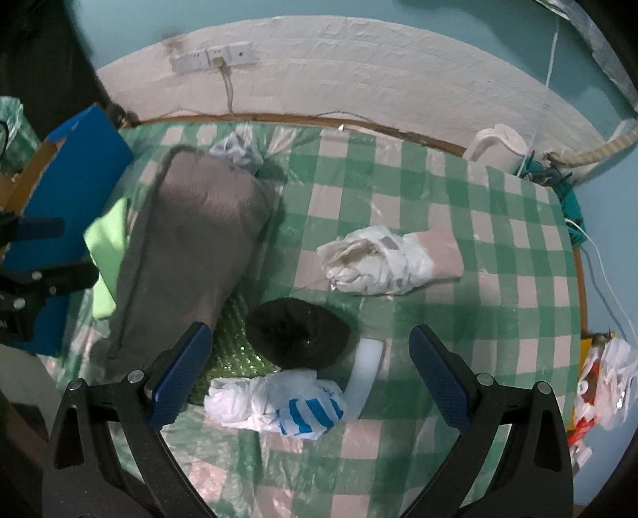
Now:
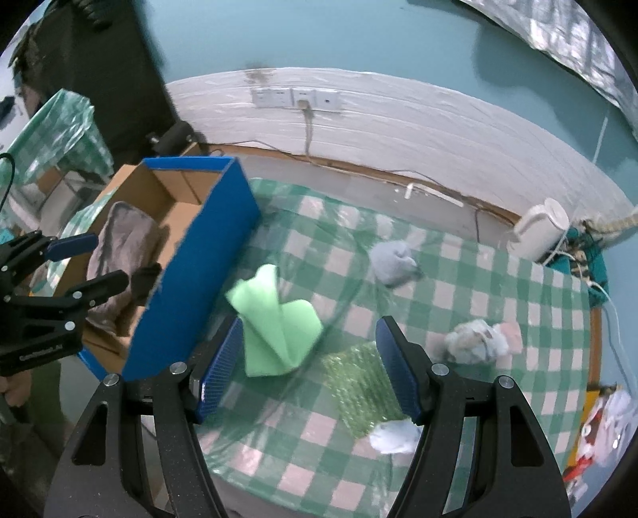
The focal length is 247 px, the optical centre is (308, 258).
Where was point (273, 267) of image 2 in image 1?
[124, 200]
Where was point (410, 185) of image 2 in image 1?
[340, 127]
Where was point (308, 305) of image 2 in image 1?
hidden
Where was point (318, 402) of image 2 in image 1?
hidden
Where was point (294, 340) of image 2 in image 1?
hidden
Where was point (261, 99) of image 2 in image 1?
[180, 66]
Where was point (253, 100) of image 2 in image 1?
[173, 68]
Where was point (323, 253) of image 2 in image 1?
hidden
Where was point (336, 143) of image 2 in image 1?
[257, 95]
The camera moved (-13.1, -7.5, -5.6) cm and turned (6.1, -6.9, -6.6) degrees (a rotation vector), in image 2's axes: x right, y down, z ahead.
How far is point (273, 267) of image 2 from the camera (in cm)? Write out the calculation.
Same point in image 1: (124, 200)
Lens distortion: too large to triangulate
Estimated depth ≈ 30.3 cm
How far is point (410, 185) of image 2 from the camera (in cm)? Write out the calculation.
Same point in image 1: (340, 127)
Lens distortion: too large to triangulate
Estimated depth ≈ 83.8 cm
